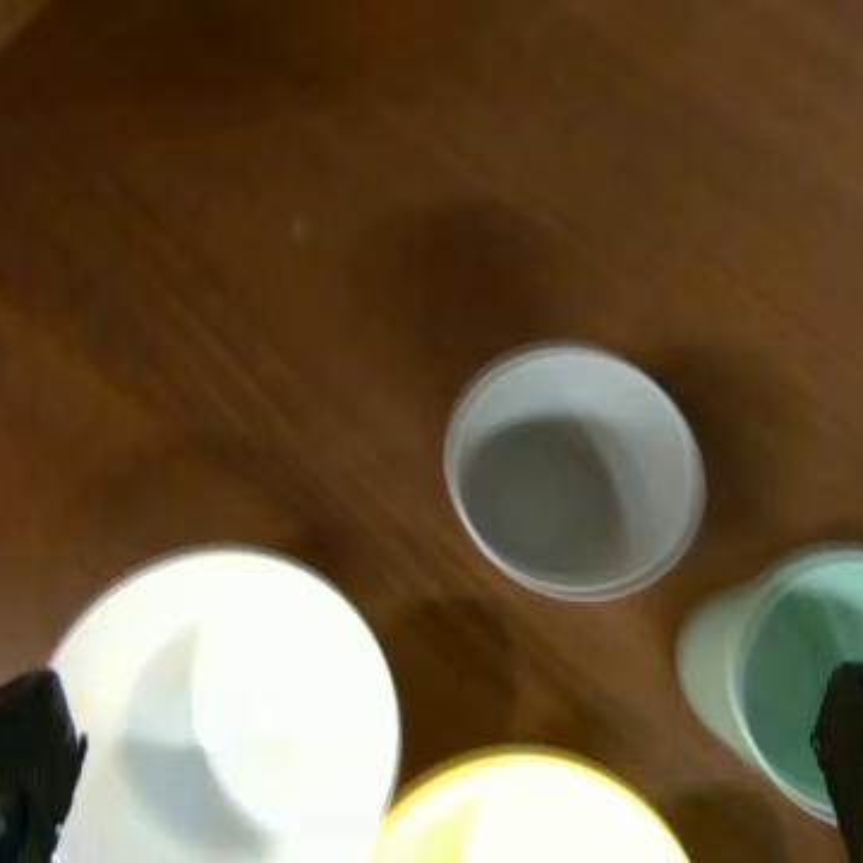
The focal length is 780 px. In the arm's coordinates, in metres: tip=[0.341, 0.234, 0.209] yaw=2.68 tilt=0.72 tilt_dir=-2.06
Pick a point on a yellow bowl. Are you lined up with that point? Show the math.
Yellow bowl: at (518, 804)
Where the gripper would land if it went straight down: (433, 663)
Error right in the picture ≈ 0.032 m
Error up in the picture ≈ -0.049 m
Picture right, in the arm's axes = (cos(yaw), sin(yaw)) = (cos(2.68), sin(2.68)) = (-0.895, 0.445)
Picture up, in the arm's axes = (-sin(yaw), cos(yaw)) = (-0.445, -0.895)
Move = error right × picture right + error up × picture up = 0.032 × (-0.895, 0.445) + (-0.049) × (-0.445, -0.895) = (-0.007, 0.058) m
Goal = tip + move = (0.341, 0.234) + (-0.007, 0.058) = (0.334, 0.292) m
Length of the move = √((-0.007)² + 0.058²) = 0.058 m
Lined up (within 0.02 m)? 0.058 ≥ 0.02, so no
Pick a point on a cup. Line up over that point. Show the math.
Cup: at (574, 466)
Where the gripper would land if it went straight down: (433, 663)
Error right in the picture ≈ 0.057 m
Error up in the picture ≈ 0.081 m
Picture right, in the arm's axes = (cos(yaw), sin(yaw)) = (cos(2.68), sin(2.68)) = (-0.895, 0.445)
Picture up, in the arm's axes = (-sin(yaw), cos(yaw)) = (-0.445, -0.895)
Move = error right × picture right + error up × picture up = 0.057 × (-0.895, 0.445) + 0.081 × (-0.445, -0.895) = (-0.087, -0.047) m
Goal = tip + move = (0.341, 0.234) + (-0.087, -0.047) = (0.254, 0.187) m
Length of the move = √((-0.087)² + (-0.047)²) = 0.099 m
Lined up already (within 0.02 m)? 0.099 ≥ 0.02, so no
